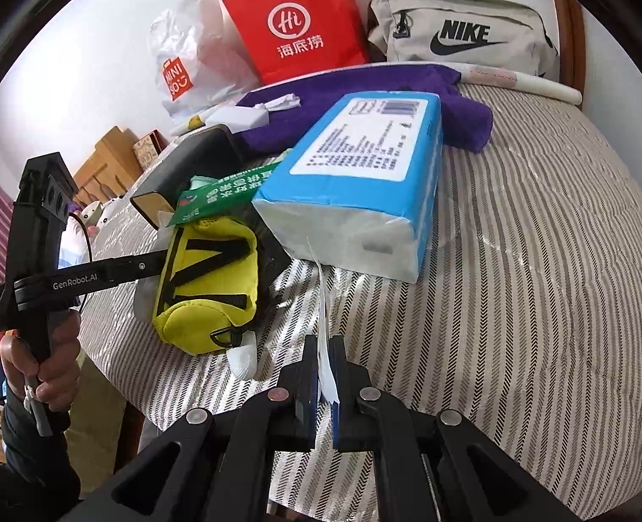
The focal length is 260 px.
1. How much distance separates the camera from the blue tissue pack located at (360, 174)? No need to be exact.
5 inches
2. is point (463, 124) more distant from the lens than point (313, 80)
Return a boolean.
False
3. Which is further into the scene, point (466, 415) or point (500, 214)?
Point (500, 214)
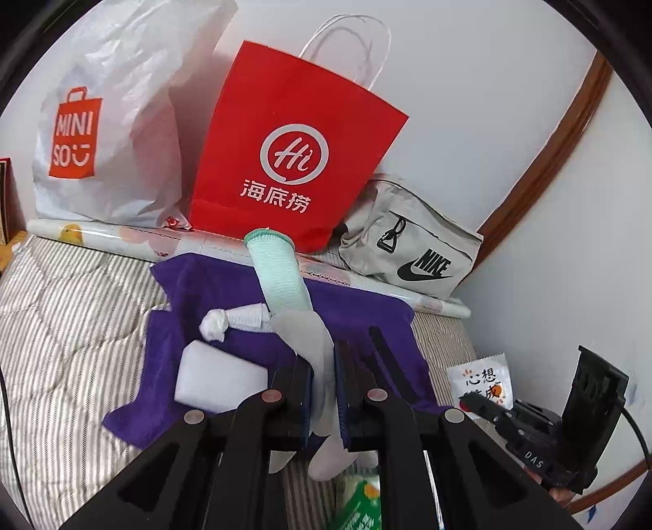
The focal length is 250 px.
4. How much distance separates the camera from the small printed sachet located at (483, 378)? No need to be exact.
7 inches
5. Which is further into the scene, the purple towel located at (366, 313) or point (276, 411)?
The purple towel located at (366, 313)
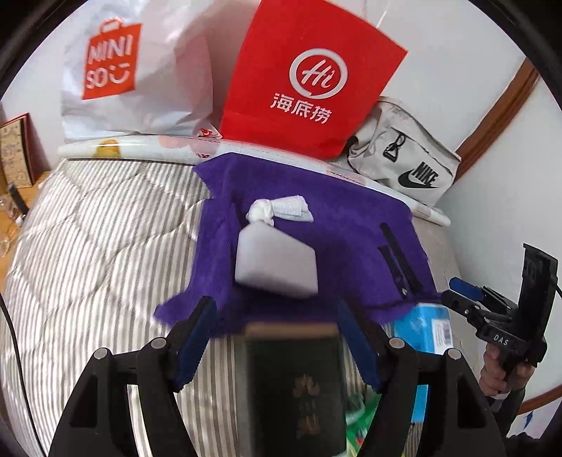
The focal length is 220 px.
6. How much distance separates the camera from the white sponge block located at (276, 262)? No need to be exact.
7 inches
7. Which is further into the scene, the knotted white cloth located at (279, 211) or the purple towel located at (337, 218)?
The purple towel
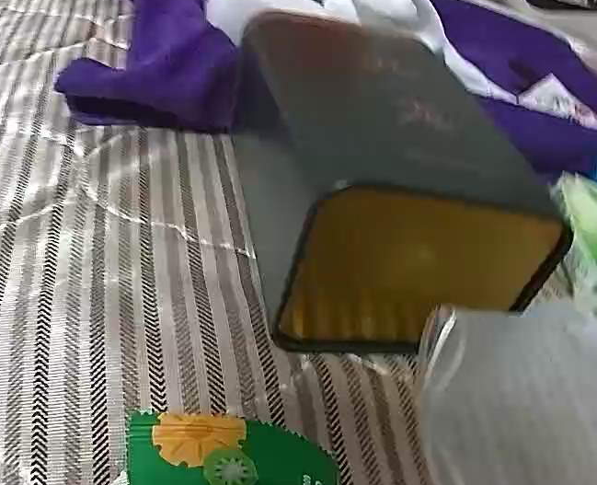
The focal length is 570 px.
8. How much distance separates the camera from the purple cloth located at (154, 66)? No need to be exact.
9 inches
